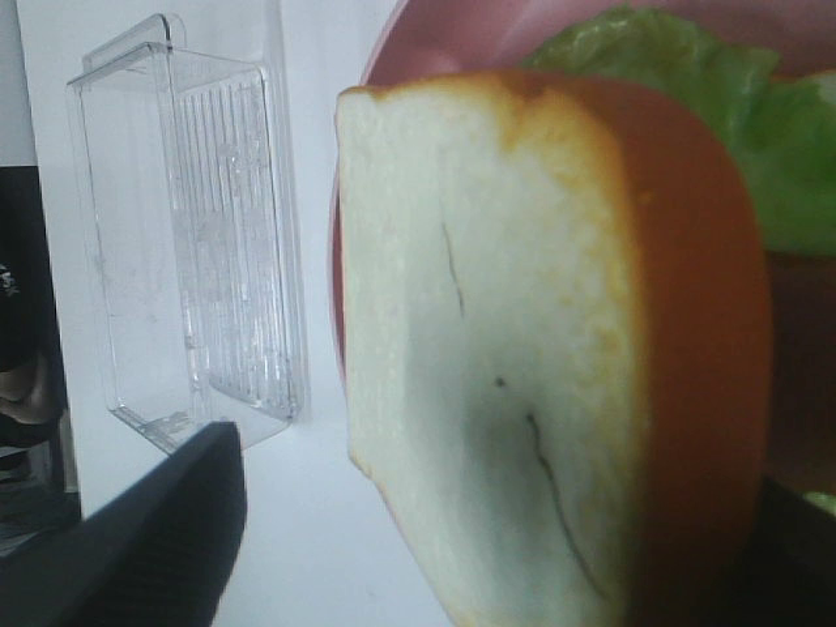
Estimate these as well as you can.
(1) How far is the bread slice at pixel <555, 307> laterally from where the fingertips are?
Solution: Right: 1.6 cm.
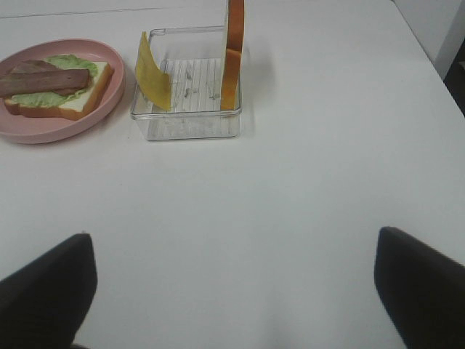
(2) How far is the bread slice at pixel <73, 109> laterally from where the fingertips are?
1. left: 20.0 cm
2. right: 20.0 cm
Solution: 1
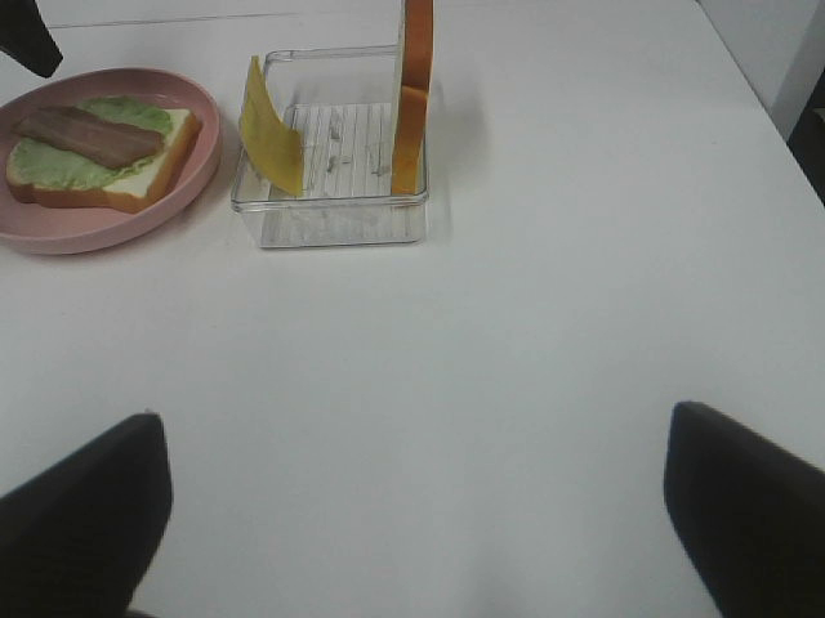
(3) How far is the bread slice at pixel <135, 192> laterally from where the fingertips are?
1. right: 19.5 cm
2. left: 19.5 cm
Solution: 2
